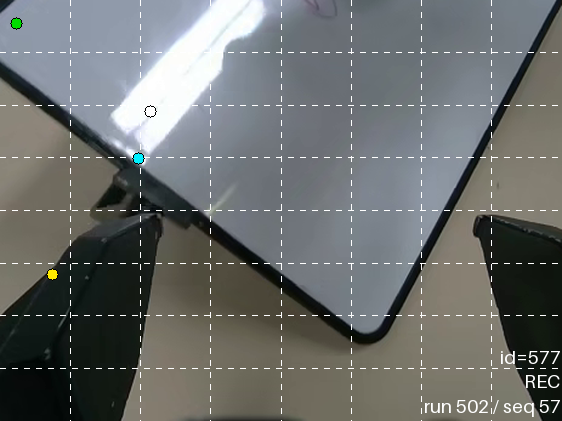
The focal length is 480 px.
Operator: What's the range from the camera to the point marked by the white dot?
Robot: about 16.5 cm
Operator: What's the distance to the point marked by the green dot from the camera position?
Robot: about 14.5 cm
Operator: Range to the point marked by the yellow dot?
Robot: about 6.9 cm
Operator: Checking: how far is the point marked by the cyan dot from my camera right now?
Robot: about 16.3 cm
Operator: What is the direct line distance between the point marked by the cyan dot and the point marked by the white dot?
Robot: about 1.7 cm
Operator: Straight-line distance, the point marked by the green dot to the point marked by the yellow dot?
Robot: about 11.3 cm
